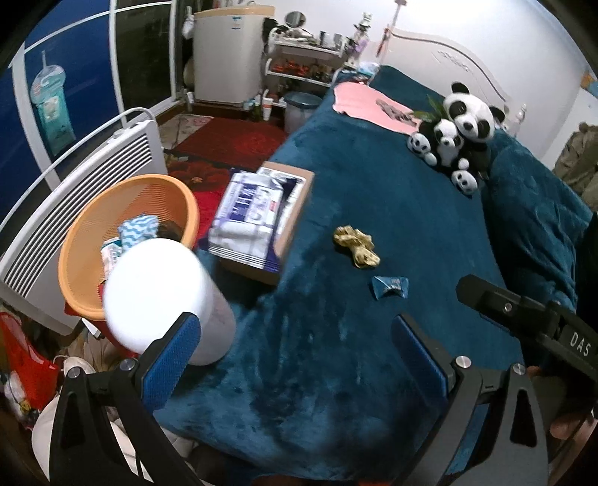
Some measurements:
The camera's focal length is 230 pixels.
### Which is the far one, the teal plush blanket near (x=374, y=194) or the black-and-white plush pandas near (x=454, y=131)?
My answer is the black-and-white plush pandas.

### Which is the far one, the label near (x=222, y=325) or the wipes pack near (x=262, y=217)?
My answer is the wipes pack.

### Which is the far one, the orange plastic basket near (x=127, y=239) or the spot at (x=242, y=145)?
My answer is the spot at (x=242, y=145).

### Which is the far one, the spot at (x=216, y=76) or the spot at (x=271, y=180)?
My answer is the spot at (x=216, y=76).

